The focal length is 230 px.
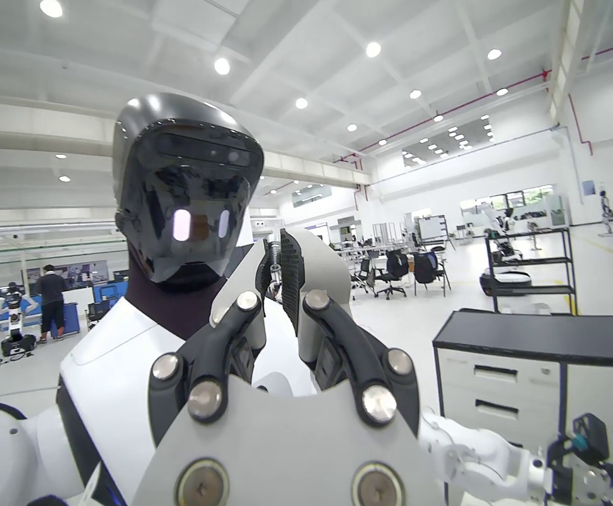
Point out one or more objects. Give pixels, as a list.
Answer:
- thin metal bolt [274, 269]

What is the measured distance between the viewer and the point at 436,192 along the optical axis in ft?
22.12

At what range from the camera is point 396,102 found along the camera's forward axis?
515.1 centimetres

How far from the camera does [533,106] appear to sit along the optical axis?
4.89m

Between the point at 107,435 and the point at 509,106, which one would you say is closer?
the point at 107,435

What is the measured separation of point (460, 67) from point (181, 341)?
20.987 feet

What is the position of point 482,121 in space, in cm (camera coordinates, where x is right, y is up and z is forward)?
(501.0, 330.2, 577.8)

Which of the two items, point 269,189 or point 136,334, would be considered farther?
point 269,189

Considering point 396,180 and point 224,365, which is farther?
point 396,180

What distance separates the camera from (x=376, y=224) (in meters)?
6.88

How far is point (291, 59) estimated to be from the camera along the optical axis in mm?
3726

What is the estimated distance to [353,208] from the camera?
23.963 ft

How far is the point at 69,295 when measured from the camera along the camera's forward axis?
4.20 metres

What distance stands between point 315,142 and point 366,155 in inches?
86.50

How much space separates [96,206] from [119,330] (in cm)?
726.5

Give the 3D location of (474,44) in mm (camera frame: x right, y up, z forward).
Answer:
(3120, 3486, 3597)

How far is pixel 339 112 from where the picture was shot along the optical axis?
5207mm

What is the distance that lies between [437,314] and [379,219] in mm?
4398
